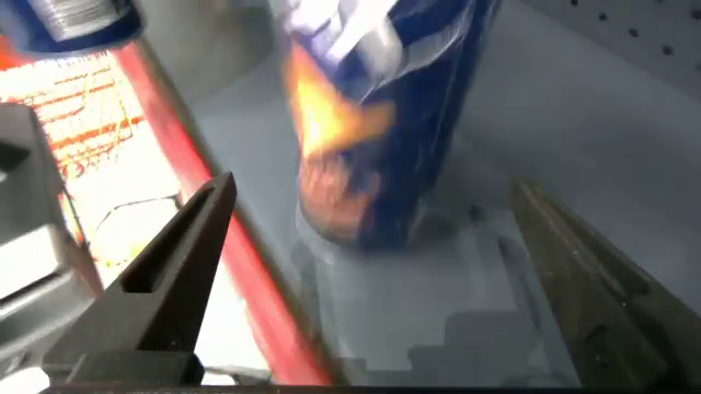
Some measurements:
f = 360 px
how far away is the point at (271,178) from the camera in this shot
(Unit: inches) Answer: Around 8.4 in
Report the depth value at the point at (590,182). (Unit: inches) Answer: Around 8.4 in
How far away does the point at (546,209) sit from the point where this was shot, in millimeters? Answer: Around 102 mm
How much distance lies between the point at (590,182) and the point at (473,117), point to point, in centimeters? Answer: Around 8.0 cm
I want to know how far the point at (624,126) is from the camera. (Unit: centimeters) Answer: Around 23.7 cm
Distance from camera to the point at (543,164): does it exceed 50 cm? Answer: No
